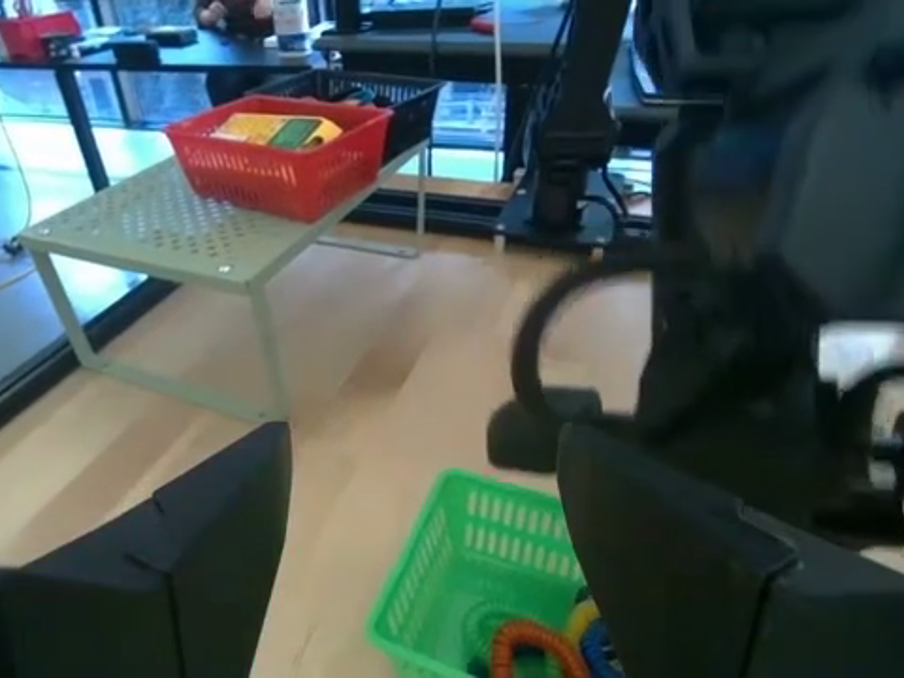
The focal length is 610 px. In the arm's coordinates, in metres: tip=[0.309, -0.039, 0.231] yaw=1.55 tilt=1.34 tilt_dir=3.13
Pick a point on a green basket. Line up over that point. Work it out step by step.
Green basket: pixel (484, 573)
Going straight down, the gripper lands: below the image
Error right in the image ≈ 0.053 m
Error up in the image ≈ 0.147 m
Image right, in the arm's axes = (cos(yaw), sin(yaw)) = (cos(1.55), sin(1.55)) = (0.021, 1.000)
Image up, in the arm's axes = (-sin(yaw), cos(yaw)) = (-1.000, 0.021)
Move = error right * image right + error up * image up = 0.053 * (0.021, 1.000) + 0.147 * (-1.000, 0.021) = (-0.146, 0.056) m
New position = tip + move = (0.309, -0.039) + (-0.146, 0.056) = (0.163, 0.017) m
Distance to move = sqrt((-0.146)^2 + 0.056^2) = 0.156 m
Lined up already (within 0.02 m)? 0.156 >= 0.02, so no
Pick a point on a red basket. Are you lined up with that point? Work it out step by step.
Red basket: pixel (283, 181)
Going straight down, the gripper lands: below the image
Error right in the image ≈ -0.073 m
Error up in the image ≈ 0.347 m
Image right, in the arm's axes = (cos(yaw), sin(yaw)) = (cos(1.55), sin(1.55)) = (0.021, 1.000)
Image up, in the arm's axes = (-sin(yaw), cos(yaw)) = (-1.000, 0.021)
Move = error right * image right + error up * image up = -0.073 * (0.021, 1.000) + 0.347 * (-1.000, 0.021) = (-0.349, -0.066) m
New position = tip + move = (0.309, -0.039) + (-0.349, -0.066) = (-0.040, -0.105) m
Distance to move = sqrt((-0.349)^2 + (-0.066)^2) = 0.355 m
Lined up (within 0.02 m)? 0.355 >= 0.02, so no
